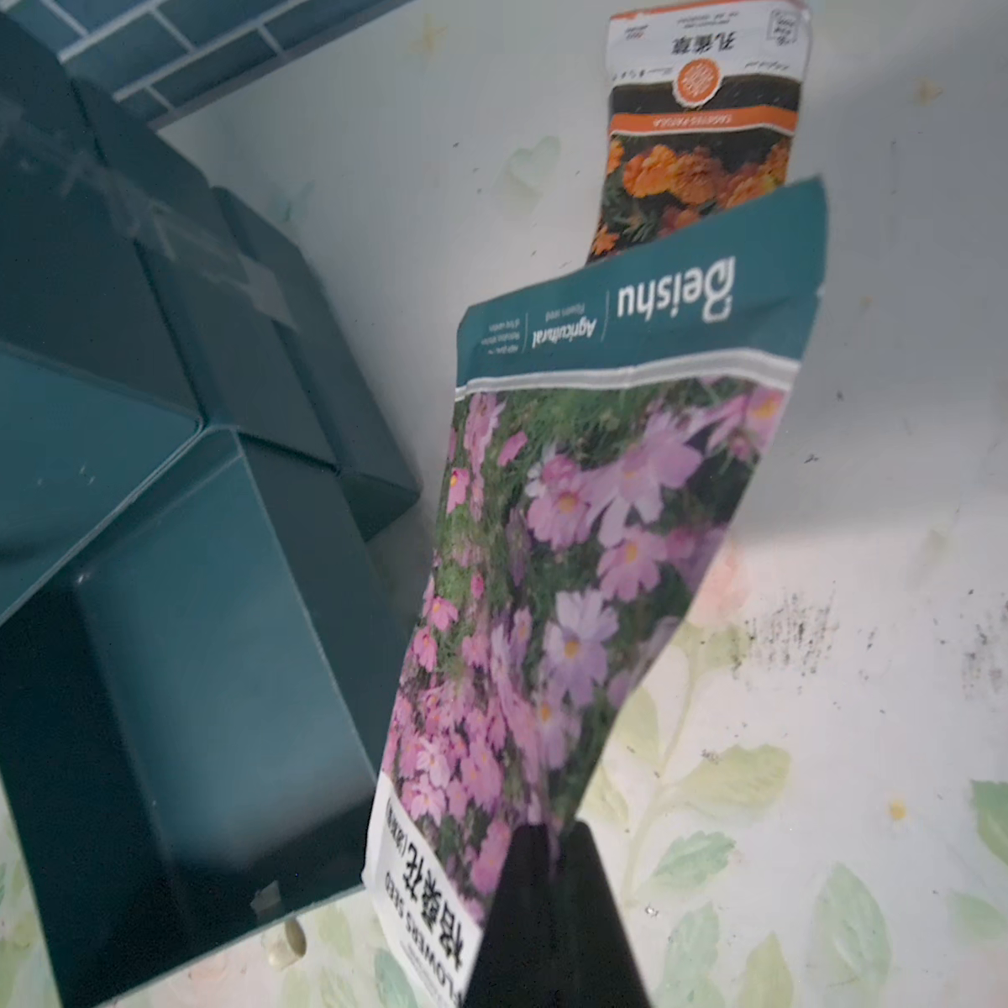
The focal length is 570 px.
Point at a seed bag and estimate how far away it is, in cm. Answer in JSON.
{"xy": [627, 369], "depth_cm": 9.6}
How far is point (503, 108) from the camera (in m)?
0.370
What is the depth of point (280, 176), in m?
0.432
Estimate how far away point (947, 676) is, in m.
0.255
